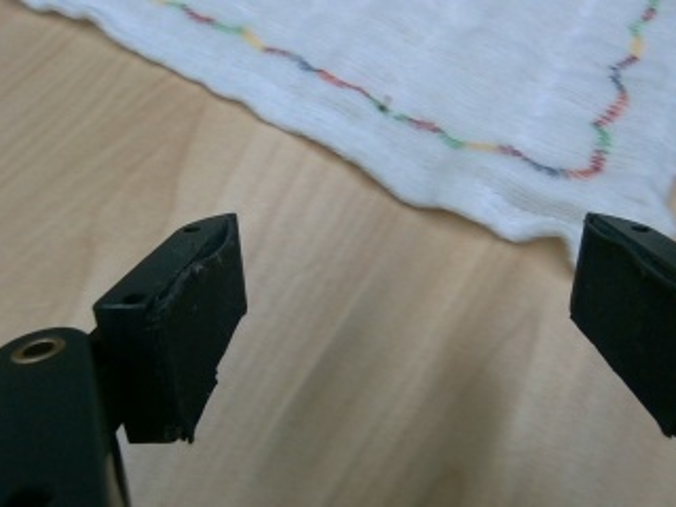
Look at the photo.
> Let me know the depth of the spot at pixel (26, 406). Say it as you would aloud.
Fifty-seven millimetres.
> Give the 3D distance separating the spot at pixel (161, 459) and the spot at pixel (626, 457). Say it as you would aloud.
One hundred nineteen millimetres.
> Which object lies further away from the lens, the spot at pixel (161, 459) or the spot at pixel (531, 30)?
The spot at pixel (531, 30).
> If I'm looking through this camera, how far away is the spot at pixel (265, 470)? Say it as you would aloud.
One hundred seventeen millimetres.
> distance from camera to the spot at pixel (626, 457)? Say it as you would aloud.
One hundred eleven millimetres.
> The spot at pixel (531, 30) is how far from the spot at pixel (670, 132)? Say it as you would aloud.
Sixty-nine millimetres.
